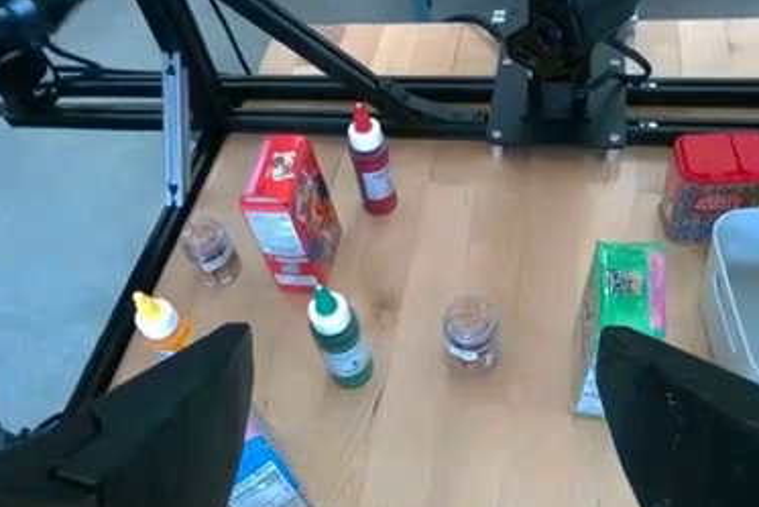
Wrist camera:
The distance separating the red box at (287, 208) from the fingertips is 390 mm.
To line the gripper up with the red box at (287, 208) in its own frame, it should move 71 mm to the left and 93 mm down.
